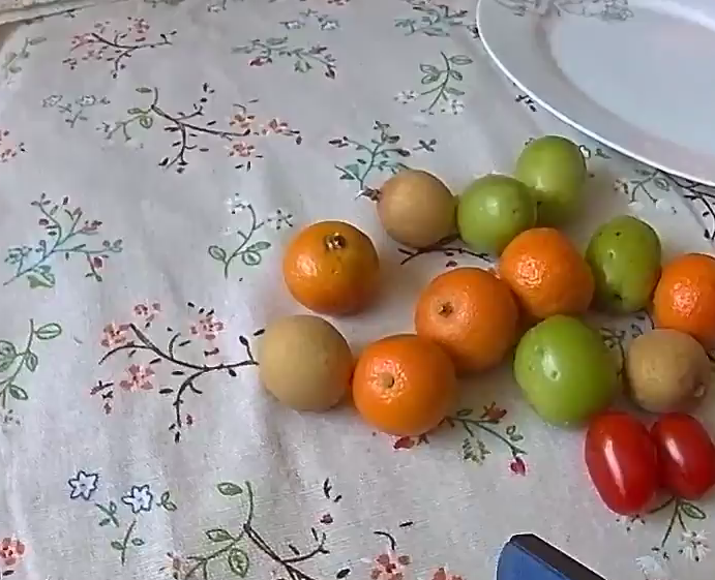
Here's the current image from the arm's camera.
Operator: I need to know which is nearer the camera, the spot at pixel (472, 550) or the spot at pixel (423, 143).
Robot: Closer: the spot at pixel (472, 550)
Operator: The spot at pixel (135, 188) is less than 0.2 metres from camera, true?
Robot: No.
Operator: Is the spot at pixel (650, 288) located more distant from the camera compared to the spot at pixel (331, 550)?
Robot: Yes.
